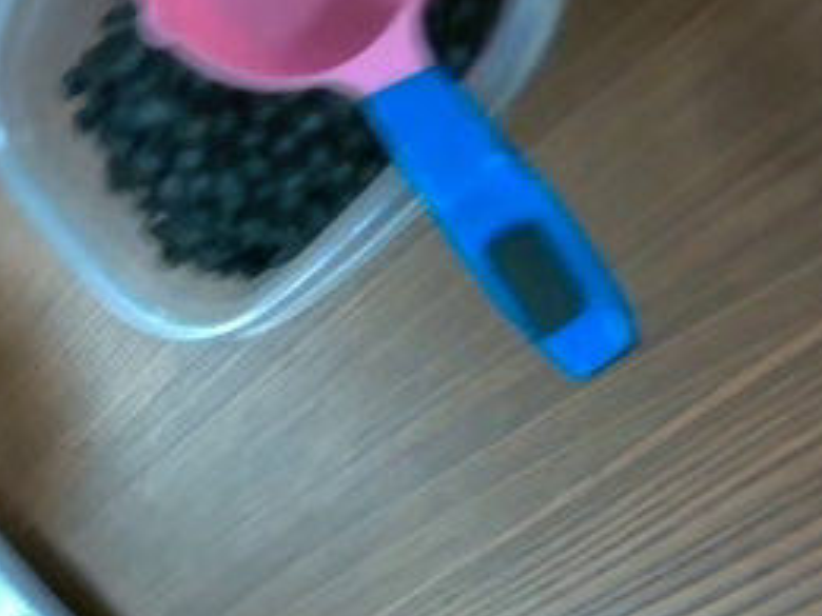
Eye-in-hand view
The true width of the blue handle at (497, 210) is 2.5 cm.
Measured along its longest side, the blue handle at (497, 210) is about 8.1 cm.
